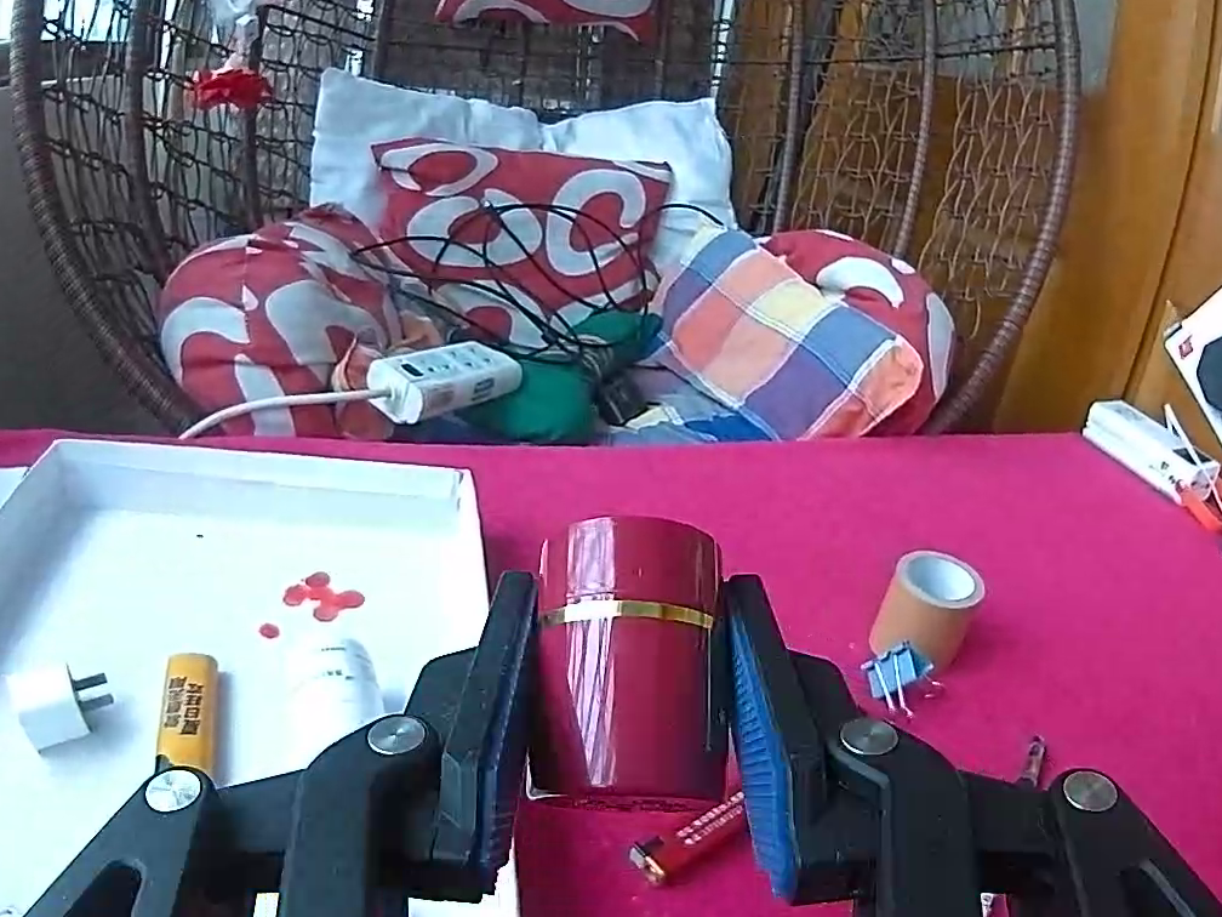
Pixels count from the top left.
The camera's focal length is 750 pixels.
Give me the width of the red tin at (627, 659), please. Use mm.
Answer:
My estimate is 24 mm.
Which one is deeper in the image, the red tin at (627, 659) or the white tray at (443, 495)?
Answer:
That would be the white tray.
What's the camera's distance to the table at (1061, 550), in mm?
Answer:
It's 478 mm away.
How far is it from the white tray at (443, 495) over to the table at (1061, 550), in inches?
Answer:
Just about 17.1 in.
